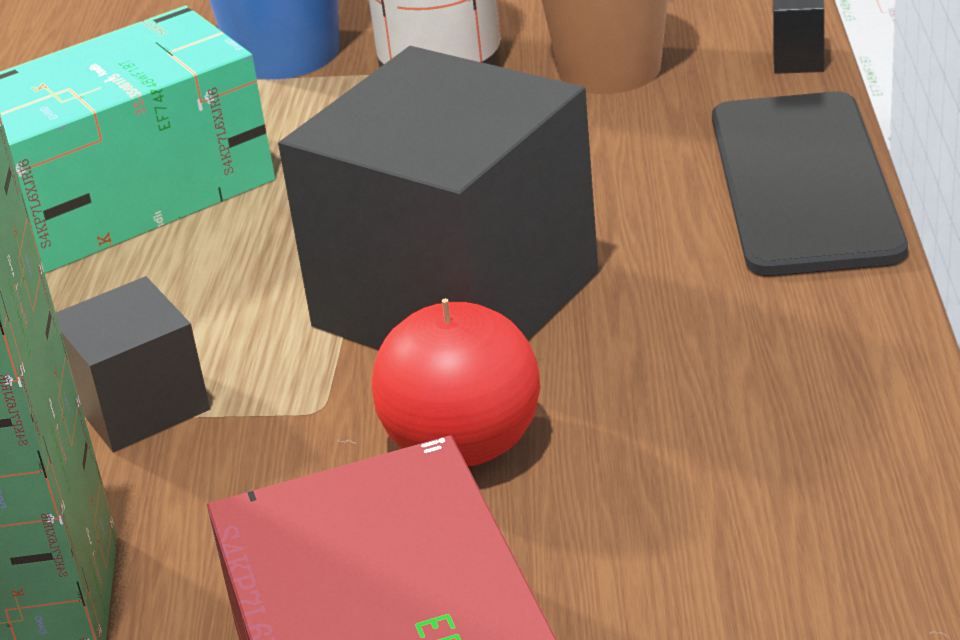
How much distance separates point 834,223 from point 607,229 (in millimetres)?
105

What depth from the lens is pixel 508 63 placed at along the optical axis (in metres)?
1.036

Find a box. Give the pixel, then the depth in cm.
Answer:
(442, 196), 75.3 cm

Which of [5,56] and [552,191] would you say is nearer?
[552,191]

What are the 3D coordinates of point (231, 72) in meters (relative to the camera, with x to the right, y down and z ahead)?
(-0.120, -0.119, 0.914)

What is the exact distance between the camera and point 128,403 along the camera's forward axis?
78.2 cm

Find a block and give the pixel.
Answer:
(133, 363)

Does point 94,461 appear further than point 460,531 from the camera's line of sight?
Yes

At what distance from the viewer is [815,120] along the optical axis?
939 millimetres

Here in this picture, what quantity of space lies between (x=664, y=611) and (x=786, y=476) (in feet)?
0.286

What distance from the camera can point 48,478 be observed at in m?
0.639

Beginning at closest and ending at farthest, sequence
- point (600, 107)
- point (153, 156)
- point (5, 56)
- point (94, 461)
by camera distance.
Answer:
point (94, 461) → point (153, 156) → point (600, 107) → point (5, 56)

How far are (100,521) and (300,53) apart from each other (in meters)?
0.393

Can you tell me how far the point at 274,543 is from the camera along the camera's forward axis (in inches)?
25.22

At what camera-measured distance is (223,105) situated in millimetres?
920

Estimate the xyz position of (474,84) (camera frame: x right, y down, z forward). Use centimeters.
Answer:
(-0.2, -10.1, 81.7)

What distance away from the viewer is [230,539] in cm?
64.4

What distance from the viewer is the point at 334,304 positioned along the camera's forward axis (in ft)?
2.725

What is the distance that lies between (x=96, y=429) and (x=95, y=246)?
14.3 cm
